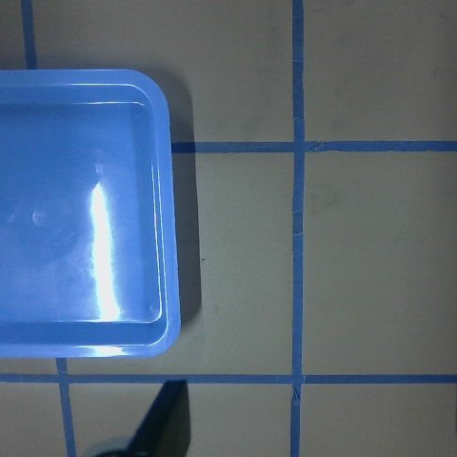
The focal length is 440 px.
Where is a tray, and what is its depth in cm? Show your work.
Pixel: (66, 209)
Edges: (80, 69), (80, 357)
Size in pixels = 357 - 69 = 288 px
Real size ≈ 26.7 cm
Distance from the camera = focal length × real size / size in pixels = 440 × 26.7 / 288 = 40.8 cm
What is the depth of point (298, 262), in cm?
44.1
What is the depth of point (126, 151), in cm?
41.9
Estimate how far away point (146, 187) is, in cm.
42.5
